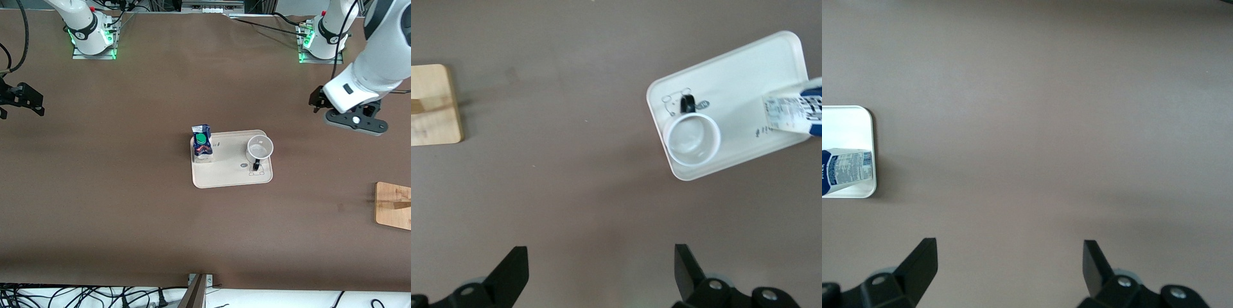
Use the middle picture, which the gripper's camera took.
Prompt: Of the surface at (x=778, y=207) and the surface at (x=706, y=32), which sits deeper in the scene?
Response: the surface at (x=778, y=207)

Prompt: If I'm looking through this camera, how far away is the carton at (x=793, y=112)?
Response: 17.1 inches

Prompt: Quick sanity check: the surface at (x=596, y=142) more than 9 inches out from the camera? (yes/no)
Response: yes

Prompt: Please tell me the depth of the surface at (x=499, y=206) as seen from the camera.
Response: 22.5 inches

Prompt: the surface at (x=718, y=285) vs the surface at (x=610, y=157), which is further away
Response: the surface at (x=610, y=157)

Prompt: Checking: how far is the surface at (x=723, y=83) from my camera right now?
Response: 19.6 inches

